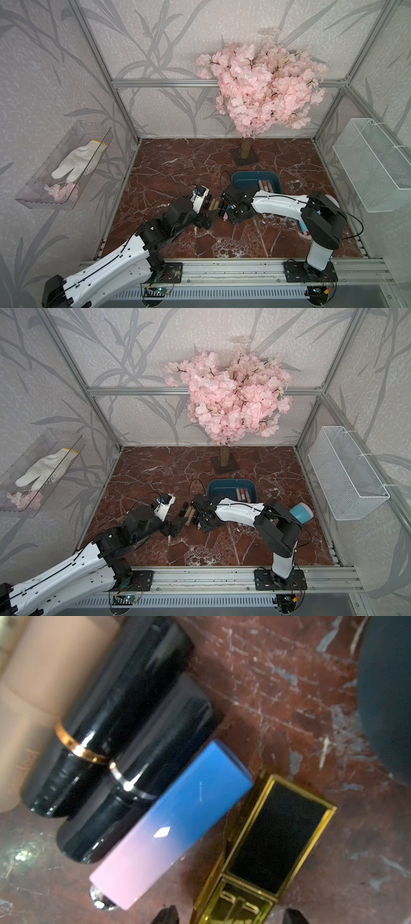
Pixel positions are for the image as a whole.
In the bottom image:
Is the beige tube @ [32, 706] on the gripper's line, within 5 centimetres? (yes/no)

no

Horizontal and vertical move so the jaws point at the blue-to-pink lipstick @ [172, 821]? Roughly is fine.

Along its own axes, the gripper should go toward the blue-to-pink lipstick @ [172, 821] by 2 centimetres left and 4 centimetres up.

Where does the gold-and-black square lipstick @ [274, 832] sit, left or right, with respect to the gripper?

The gold-and-black square lipstick @ [274, 832] is positioned to the gripper's right.

